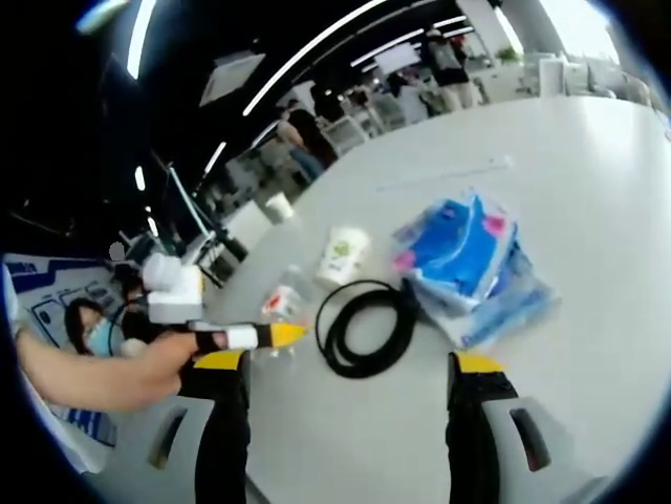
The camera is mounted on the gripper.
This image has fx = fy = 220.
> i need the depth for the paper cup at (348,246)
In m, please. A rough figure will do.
0.29 m
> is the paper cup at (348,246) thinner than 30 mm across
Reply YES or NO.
NO
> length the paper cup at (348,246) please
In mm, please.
85 mm
